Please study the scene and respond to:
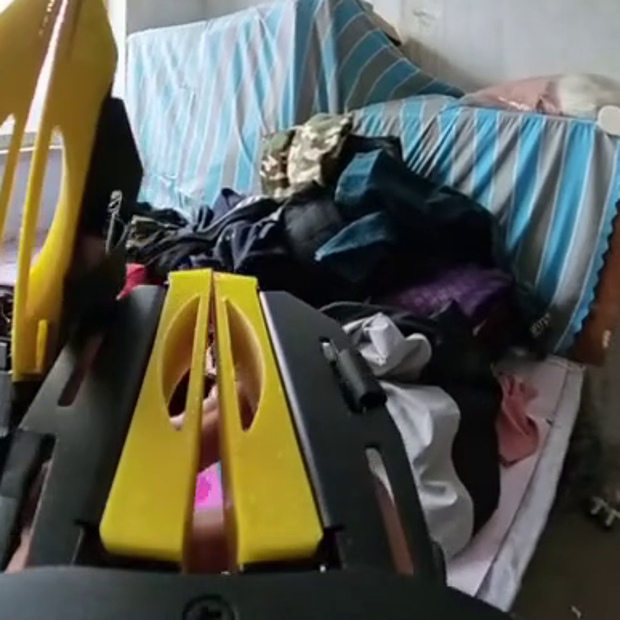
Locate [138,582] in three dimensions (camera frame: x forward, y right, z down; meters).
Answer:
(0.049, -0.020, 0.035)

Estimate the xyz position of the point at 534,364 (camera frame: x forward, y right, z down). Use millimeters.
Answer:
(1376, 723, 179)

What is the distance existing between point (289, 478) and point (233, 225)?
1.347 metres

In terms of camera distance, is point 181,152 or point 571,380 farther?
point 181,152

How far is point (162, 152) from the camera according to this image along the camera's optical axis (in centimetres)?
223.0

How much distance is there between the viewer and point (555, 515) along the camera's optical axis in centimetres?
185.5

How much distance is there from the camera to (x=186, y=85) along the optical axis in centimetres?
201.1

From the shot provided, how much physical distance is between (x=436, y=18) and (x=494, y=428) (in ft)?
6.667

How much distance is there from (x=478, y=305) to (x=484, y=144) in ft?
2.006

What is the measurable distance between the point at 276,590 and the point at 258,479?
0.069 feet

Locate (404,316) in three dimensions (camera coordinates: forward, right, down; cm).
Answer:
(98.5, 20.8, 1.5)

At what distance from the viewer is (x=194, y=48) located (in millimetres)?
1933

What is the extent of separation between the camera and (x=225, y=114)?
6.174 feet

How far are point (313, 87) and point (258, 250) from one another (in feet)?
2.825

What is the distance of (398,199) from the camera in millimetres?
1296

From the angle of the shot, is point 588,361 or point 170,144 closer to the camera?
point 588,361

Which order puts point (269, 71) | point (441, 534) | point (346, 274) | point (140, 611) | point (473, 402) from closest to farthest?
point (140, 611) → point (441, 534) → point (473, 402) → point (346, 274) → point (269, 71)

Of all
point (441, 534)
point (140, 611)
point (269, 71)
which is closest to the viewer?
point (140, 611)

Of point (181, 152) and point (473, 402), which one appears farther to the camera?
point (181, 152)

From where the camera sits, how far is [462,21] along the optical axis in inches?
76.85

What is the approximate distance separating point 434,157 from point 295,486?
1621mm

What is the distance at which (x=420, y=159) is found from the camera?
5.099 ft

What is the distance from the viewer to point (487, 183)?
1.450 meters
